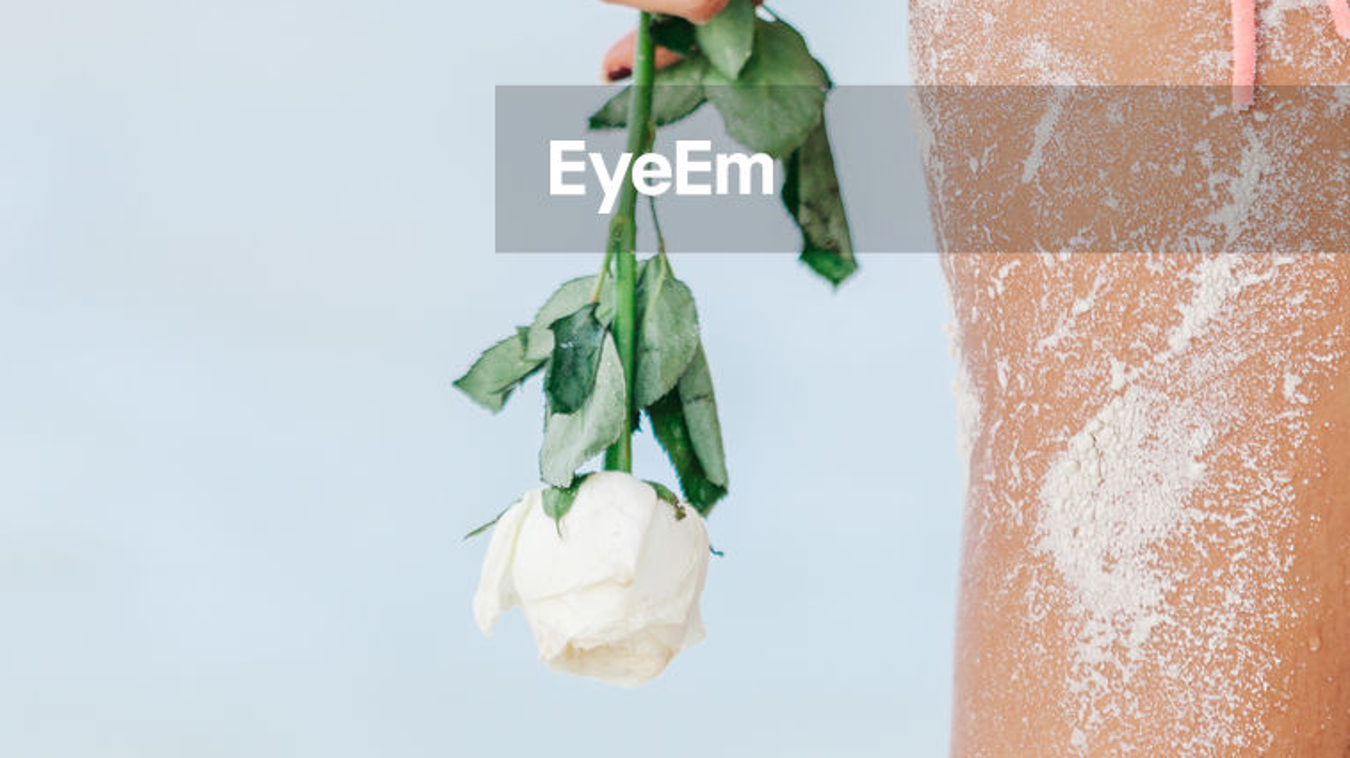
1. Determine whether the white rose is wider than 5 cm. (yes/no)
Yes.
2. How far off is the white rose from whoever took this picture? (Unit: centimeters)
101.8 cm.
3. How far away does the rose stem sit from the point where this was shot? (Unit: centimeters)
112.8 cm.
